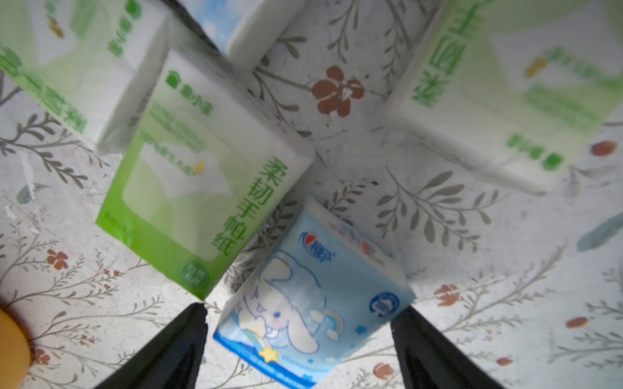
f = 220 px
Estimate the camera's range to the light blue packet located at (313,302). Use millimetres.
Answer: 85 mm
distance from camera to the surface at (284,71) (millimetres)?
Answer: 92 mm
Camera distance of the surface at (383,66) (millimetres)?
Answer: 88 mm
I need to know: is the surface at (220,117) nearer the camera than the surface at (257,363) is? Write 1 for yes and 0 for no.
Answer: 1
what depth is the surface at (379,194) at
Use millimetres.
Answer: 101 mm
